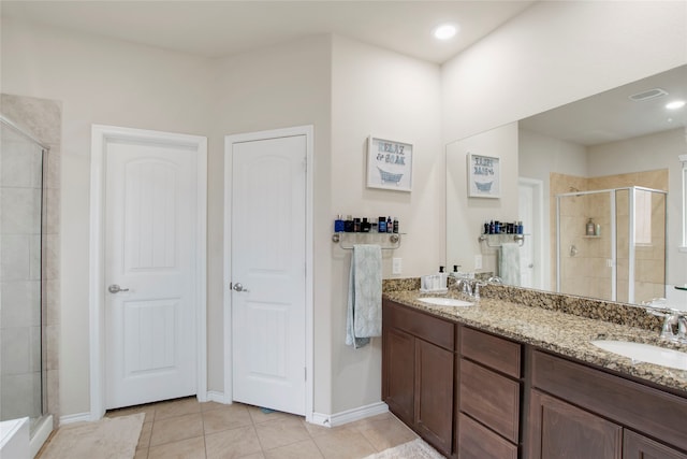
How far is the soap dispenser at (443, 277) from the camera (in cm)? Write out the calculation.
Edge pixels: (442, 265), (442, 288)
Real size: about 18.0 cm
Size in the image = 288 - 265 = 23 px
Focal length: about 320 px
Distance = focal length * real size / size in the image = 320 * 18.0 / 23 = 250.4 cm
